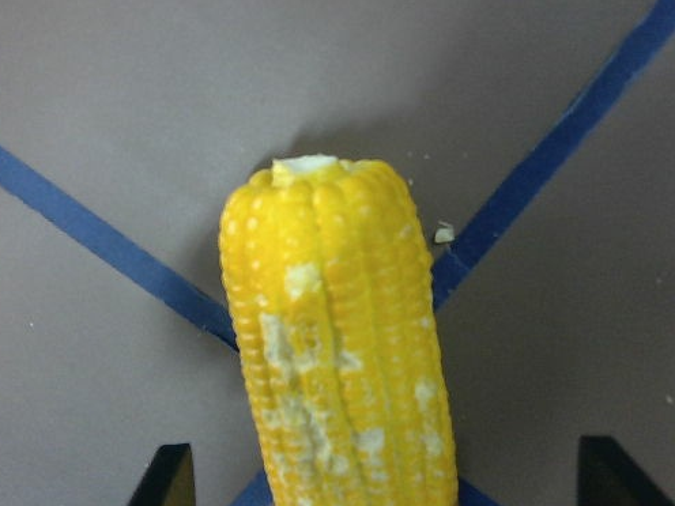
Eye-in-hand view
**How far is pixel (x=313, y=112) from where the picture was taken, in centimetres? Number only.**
17.6

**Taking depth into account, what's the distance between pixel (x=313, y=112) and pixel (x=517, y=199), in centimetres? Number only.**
6.4

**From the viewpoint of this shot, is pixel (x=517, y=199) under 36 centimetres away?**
Yes.

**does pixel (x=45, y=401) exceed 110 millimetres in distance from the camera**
Yes.

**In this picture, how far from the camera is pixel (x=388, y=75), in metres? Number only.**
0.173

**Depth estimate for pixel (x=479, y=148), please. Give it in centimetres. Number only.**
17.9

